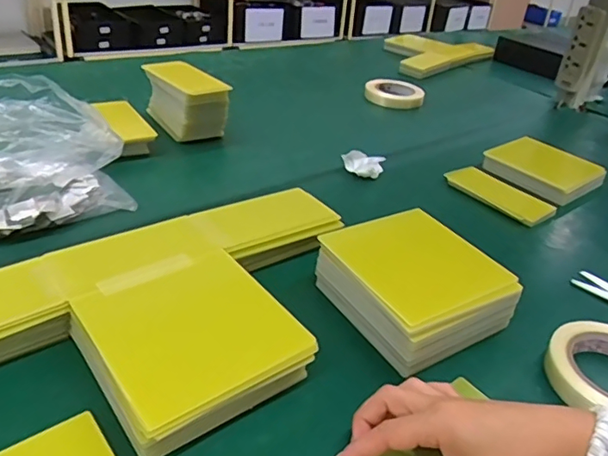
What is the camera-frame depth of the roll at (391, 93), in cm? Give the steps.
Edge pixels: (364, 91), (424, 97)
Physical size across the view ≈ 13.0 cm
Apparent size = √((424 - 364)² + (97 - 91)²) = 60 px
Focal length ≈ 530 px
Depth = focal length · physical size / apparent size = 530 · 13.0 / 60 = 114.8 cm
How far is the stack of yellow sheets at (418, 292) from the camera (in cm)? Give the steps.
Edge pixels: (360, 223), (475, 343)
Physical size across the view ≈ 16.4 cm
Apparent size = √((475 - 360)² + (343 - 223)²) = 166 px
Depth = focal length · physical size / apparent size = 530 · 16.4 / 166 = 52.4 cm
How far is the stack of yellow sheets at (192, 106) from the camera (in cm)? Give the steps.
Edge pixels: (148, 101), (229, 101)
Physical size across the view ≈ 12.6 cm
Apparent size = 229 - 148 = 81 px
Depth = focal length · physical size / apparent size = 530 · 12.6 / 81 = 82.4 cm
